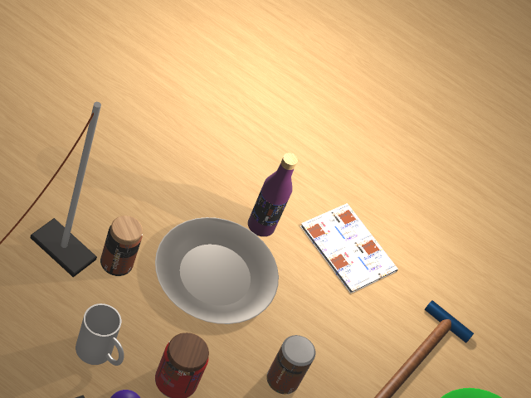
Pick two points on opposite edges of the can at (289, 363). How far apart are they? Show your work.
True size ≈ 6.4 cm
Opposite edges: (275, 356), (305, 372)
Size in pixels = √((305 - 275)² + (372 - 356)²) = 34 px
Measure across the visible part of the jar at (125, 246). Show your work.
True size ≈ 6.2 cm
Opposite edges: (106, 241), (137, 250)
Size in pixels = √((137 - 106)² + (250 - 241)²) = 32 px
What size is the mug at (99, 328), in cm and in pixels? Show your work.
True size ≈ 11.8 cm
Opposite edges: (99, 303), (99, 363)
Size in pixels = 363 - 303 = 60 px
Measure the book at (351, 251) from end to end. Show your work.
True size ≈ 18.7 cm
Opposite edges: (323, 214), (374, 281)
Size in pixels = √((374 - 323)² + (281 - 214)²) = 84 px
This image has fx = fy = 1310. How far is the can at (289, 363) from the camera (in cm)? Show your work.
Depth = focal length · true size / size in pixels = 1310 · 6.4 / 34 = 246.6 cm
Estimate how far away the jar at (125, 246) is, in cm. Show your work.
Depth = focal length · true size / size in pixels = 1310 · 6.2 / 32 = 253.8 cm
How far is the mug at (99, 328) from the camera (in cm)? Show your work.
Depth = focal length · true size / size in pixels = 1310 · 11.8 / 60 = 257.6 cm
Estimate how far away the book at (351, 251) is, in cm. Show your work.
Depth = focal length · true size / size in pixels = 1310 · 18.7 / 84 = 291.6 cm
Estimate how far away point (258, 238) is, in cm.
271.5
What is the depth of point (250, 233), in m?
2.718
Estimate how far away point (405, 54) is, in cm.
318.5
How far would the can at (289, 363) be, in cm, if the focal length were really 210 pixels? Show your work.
Depth = focal length · true size / size in pixels = 210 · 6.4 / 34 = 39.5 cm
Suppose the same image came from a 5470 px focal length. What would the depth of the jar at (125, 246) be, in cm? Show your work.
Depth = focal length · true size / size in pixels = 5470 · 6.2 / 32 = 1059.8 cm
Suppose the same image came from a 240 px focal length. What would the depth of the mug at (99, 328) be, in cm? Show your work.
Depth = focal length · true size / size in pixels = 240 · 11.8 / 60 = 47.2 cm
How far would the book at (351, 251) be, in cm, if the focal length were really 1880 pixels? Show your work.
Depth = focal length · true size / size in pixels = 1880 · 18.7 / 84 = 418.5 cm
